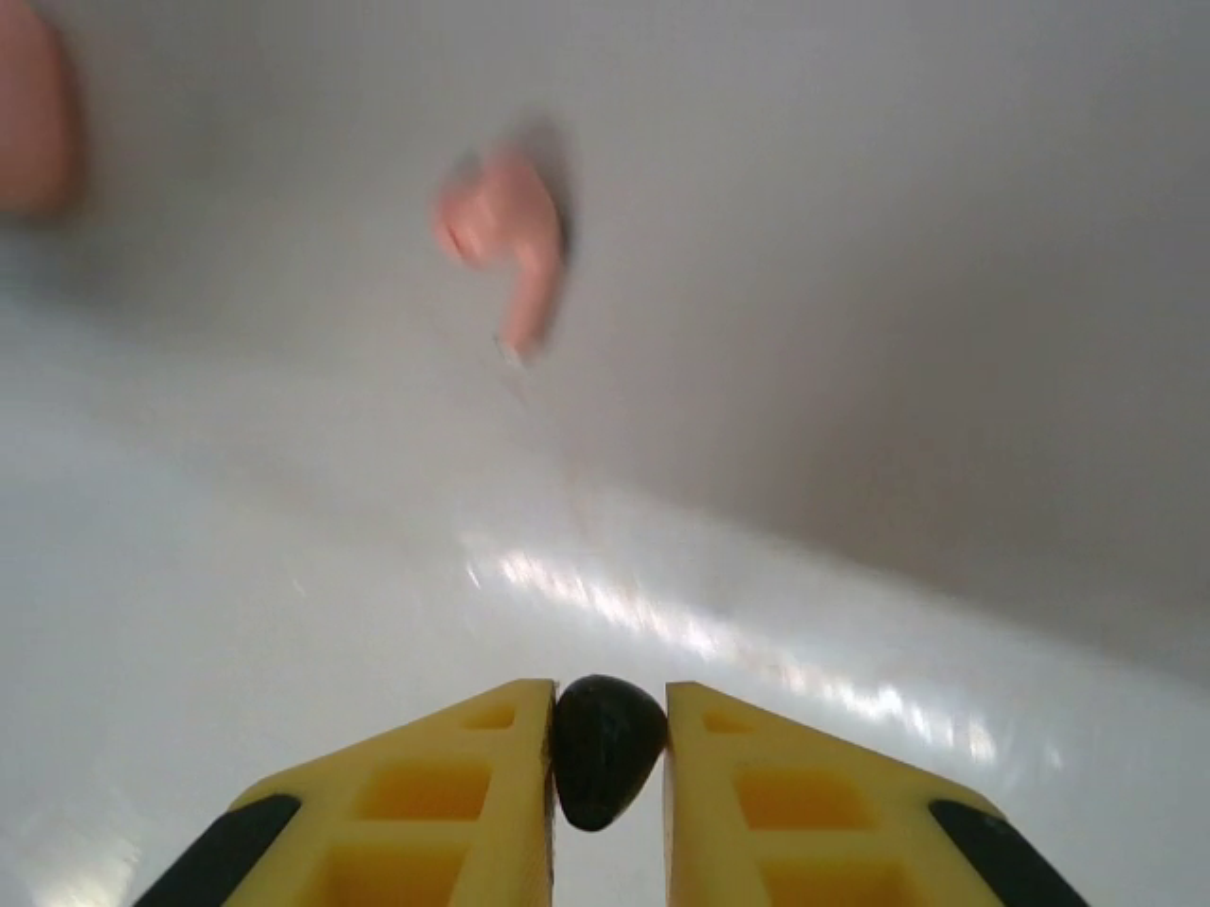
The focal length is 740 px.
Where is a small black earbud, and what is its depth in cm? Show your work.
Pixel: (605, 754)
Edge pixels: (562, 811), (633, 684)
Size in the image = sqrt((633 - 562)^2 + (811 - 684)^2) = 145 px
Physical size ≈ 1.6 cm
Distance = focal length * physical size / size in the image = 740 * 1.6 / 145 = 8.2 cm
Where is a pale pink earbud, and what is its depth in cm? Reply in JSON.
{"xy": [507, 237], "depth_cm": 11.6}
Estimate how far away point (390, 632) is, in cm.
15.8
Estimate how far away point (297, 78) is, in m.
0.138
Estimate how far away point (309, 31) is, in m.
0.135
